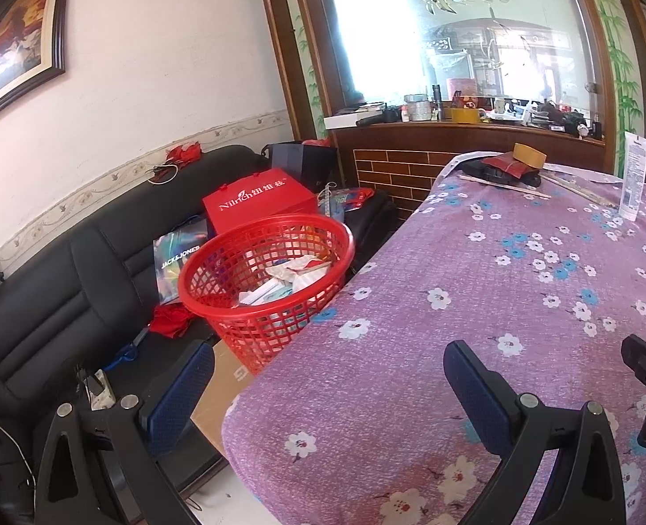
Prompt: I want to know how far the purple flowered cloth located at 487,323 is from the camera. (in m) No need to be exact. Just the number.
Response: 0.19

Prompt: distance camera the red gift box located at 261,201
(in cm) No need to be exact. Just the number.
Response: 90

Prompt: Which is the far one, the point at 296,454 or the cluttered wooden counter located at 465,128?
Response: cluttered wooden counter located at 465,128

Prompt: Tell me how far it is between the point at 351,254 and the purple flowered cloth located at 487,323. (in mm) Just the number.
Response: 145

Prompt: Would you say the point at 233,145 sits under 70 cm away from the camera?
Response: No.

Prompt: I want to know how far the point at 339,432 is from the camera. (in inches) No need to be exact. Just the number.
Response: 6

